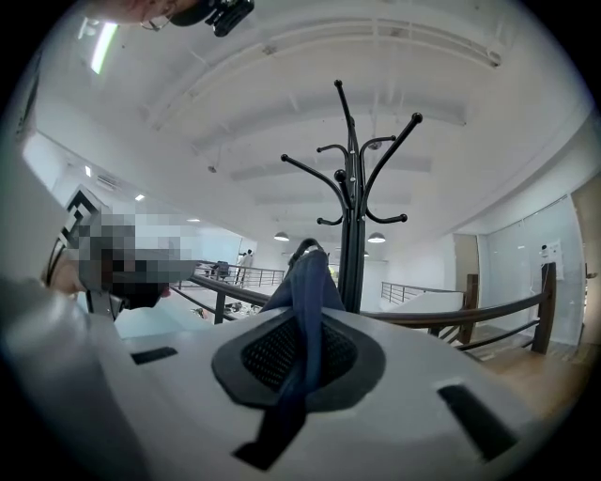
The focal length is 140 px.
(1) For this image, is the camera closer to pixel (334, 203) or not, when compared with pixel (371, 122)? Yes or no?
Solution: no
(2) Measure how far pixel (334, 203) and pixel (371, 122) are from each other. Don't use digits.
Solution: two hundred eighty-three centimetres
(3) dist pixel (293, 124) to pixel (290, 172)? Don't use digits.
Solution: one hundred forty-four centimetres
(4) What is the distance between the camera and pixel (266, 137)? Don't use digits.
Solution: two hundred fifty-seven centimetres
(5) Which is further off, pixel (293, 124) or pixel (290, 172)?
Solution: pixel (290, 172)
